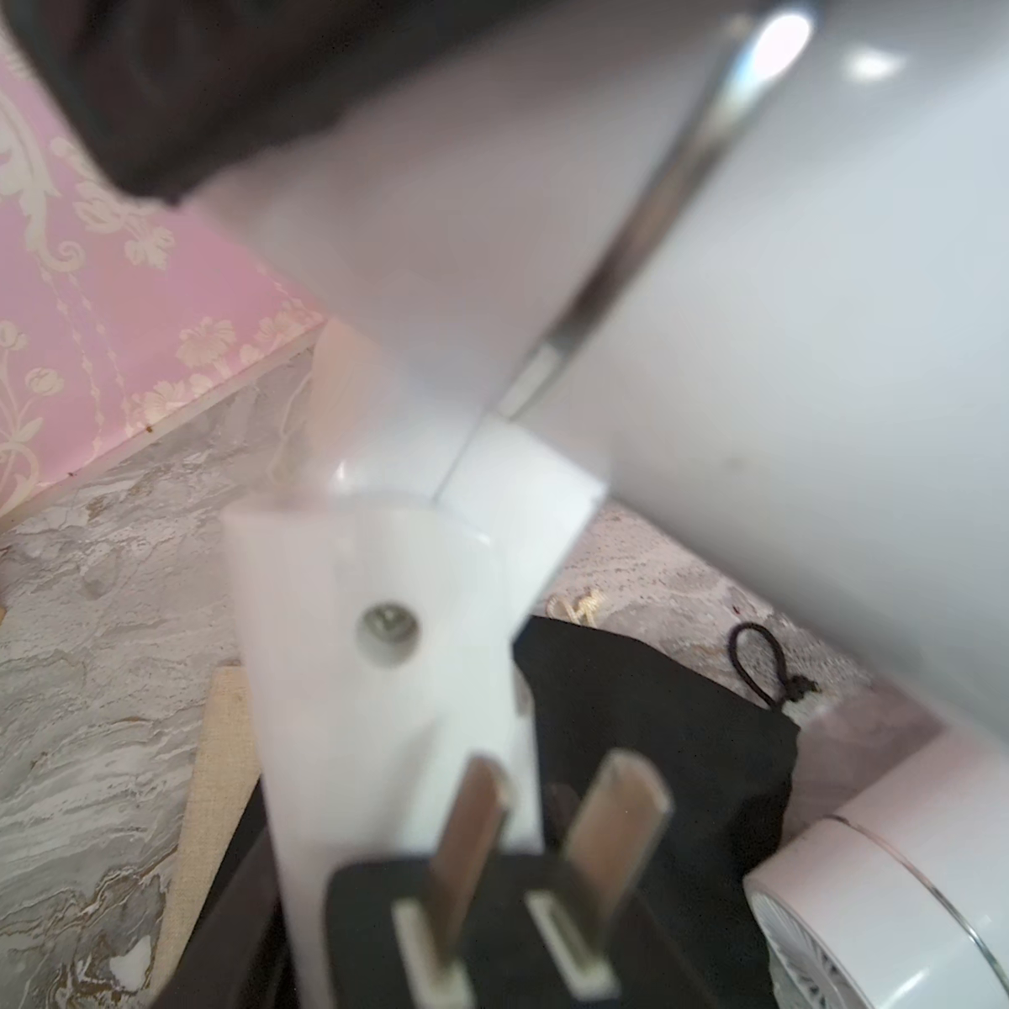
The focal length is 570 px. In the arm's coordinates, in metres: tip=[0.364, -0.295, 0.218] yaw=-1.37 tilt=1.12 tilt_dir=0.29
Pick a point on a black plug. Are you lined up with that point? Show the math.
Black plug: at (502, 916)
Going straight down, the gripper lands at: (504, 899)
Error right in the image ≈ 0.013 m
Error up in the image ≈ -0.014 m
Image right, in the arm's axes = (cos(yaw), sin(yaw)) = (cos(-1.37), sin(-1.37)) = (0.199, -0.980)
Image up, in the arm's axes = (-sin(yaw), cos(yaw)) = (0.980, 0.199)
Move = error right × image right + error up × image up = 0.013 × (0.199, -0.980) + (-0.014) × (0.980, 0.199) = (-0.011, -0.016) m
Goal = tip + move = (0.364, -0.295) + (-0.011, -0.016) = (0.353, -0.311) m
Distance to move = √((-0.011)² + (-0.016)²) = 0.019 m
Lined up (within 0.02 m)? 0.019 < 0.02, so yes
